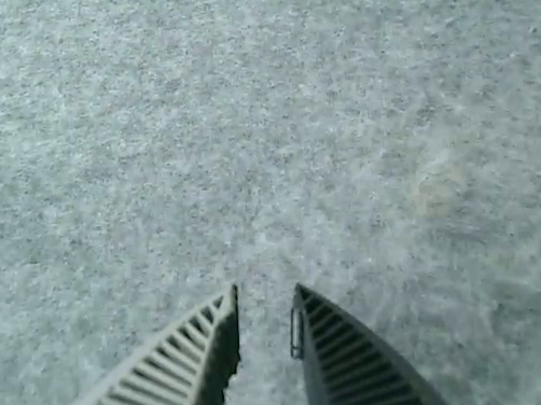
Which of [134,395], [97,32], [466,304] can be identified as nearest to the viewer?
[134,395]

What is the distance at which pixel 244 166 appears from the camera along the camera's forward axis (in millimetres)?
197

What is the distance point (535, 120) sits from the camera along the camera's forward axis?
18.9cm

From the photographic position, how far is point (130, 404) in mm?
84

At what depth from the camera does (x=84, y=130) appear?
0.214m

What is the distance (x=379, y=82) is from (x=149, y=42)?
0.108m

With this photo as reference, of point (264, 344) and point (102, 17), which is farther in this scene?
point (102, 17)

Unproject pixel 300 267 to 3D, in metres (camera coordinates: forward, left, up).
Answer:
(0.176, -0.011, -0.024)

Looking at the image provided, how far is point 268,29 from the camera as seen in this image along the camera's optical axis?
0.739 feet

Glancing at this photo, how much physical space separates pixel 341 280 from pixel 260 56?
109 millimetres

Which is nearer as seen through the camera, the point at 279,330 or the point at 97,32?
the point at 279,330

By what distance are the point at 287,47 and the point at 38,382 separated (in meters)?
0.166

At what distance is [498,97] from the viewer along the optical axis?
19.5cm

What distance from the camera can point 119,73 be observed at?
0.740 feet

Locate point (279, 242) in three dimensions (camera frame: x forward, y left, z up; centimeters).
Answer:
(18.1, -0.3, -1.5)

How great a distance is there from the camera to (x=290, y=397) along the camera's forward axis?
0.156 metres

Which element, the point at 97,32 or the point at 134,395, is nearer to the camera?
the point at 134,395

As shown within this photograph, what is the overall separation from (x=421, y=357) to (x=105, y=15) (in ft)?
0.685

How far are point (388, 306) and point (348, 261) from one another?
0.021 metres

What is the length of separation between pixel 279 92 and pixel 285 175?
1.59 inches

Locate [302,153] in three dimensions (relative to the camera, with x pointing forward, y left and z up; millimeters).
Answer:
(196, -13, 20)

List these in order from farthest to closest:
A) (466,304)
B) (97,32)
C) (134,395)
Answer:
(97,32)
(466,304)
(134,395)

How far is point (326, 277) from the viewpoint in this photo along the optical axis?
172mm
